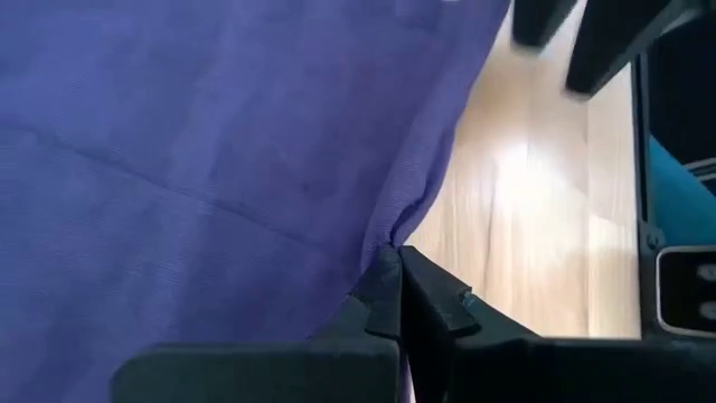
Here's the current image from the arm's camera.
[request] Guess how far the towel at (203, 168) is from the lens.
[reply] about 10.8 cm
[request] Pixel (583, 289) is how far from the camera?
[reply] about 17.5 cm
[request] Report the depth value at pixel (142, 317).
[reply] about 9.4 cm
[request] Please determine how far apart the towel at (203, 168) and pixel (92, 273) are.
[reply] about 3.9 cm
[request] Judging by depth only, is pixel (192, 235) nearer to the viewer than pixel (589, 175)?
[reply] yes
